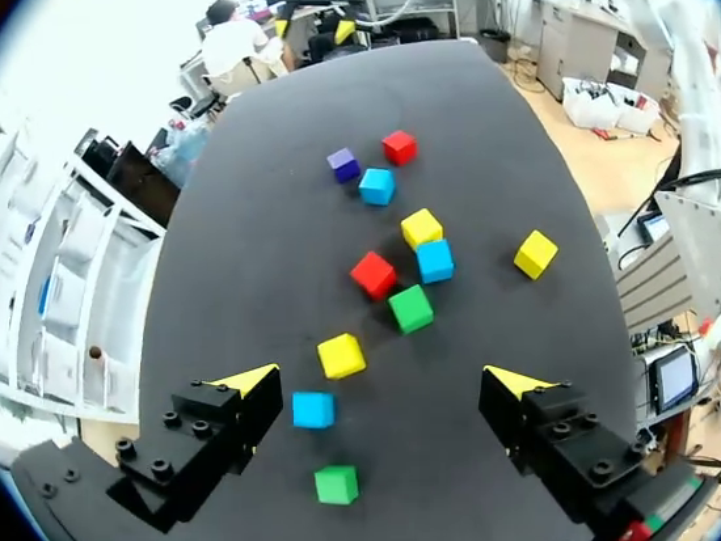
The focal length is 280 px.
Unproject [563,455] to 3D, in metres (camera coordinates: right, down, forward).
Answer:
(0.047, 0.045, 0.041)

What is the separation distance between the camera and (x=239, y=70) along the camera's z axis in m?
1.362

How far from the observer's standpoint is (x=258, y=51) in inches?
55.83

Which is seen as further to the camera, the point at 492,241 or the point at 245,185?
the point at 245,185

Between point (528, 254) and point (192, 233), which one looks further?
point (192, 233)

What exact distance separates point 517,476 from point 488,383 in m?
0.190

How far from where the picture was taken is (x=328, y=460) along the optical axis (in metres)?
0.229

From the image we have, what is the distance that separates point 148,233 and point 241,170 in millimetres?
1693

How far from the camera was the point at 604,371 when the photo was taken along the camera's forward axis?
0.180m

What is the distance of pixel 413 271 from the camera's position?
0.283 meters

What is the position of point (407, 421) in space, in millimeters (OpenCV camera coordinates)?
(41, 141, 227)

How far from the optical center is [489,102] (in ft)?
1.177

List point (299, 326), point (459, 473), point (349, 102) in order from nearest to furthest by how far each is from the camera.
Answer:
point (459, 473) < point (299, 326) < point (349, 102)

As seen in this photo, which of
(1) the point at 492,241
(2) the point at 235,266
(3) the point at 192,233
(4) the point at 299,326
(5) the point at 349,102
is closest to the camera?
(1) the point at 492,241

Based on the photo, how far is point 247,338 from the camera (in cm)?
30.7

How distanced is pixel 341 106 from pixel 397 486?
1.857 feet

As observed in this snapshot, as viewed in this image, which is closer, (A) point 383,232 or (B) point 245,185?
(A) point 383,232

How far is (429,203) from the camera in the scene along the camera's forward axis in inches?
12.24

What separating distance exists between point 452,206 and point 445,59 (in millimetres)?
414

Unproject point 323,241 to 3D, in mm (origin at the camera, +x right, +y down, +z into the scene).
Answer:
(-45, -35, 329)

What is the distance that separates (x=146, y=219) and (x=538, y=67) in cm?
290.2

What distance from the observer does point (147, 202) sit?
134.8 cm

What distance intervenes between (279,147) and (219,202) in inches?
5.59
